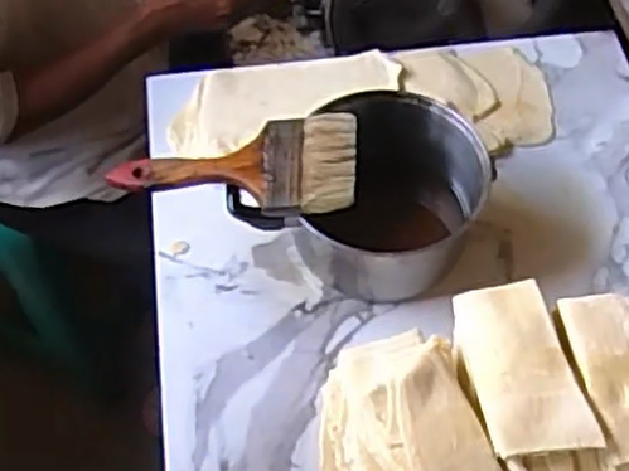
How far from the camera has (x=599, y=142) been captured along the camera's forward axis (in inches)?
33.01

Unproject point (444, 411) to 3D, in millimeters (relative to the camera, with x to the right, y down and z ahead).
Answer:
(90, 122, 582)

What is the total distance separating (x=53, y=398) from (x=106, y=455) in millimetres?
133

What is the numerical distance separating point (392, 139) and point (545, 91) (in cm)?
20.0

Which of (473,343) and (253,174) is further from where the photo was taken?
(253,174)

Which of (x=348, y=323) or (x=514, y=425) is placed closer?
(x=514, y=425)

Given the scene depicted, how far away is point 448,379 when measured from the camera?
594mm

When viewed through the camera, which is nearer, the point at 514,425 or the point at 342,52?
the point at 514,425

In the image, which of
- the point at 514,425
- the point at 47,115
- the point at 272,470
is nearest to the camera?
the point at 514,425

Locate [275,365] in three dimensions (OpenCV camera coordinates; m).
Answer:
(-0.032, 0.110, 0.710)

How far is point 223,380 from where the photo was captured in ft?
2.317

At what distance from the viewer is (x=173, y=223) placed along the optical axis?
0.782 meters

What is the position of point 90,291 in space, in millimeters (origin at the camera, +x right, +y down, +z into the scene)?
(-324, 83, 1246)

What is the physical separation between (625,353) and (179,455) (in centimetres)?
35.0

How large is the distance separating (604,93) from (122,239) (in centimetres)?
62.0

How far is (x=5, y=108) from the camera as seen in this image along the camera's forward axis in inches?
37.20

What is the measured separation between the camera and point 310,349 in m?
0.718

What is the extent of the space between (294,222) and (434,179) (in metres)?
0.180

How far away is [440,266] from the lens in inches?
27.78

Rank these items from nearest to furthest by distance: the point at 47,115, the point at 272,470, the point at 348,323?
the point at 272,470
the point at 348,323
the point at 47,115

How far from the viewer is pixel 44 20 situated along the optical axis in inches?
40.67

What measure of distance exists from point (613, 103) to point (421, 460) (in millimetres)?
471

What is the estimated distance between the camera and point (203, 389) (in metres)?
0.702
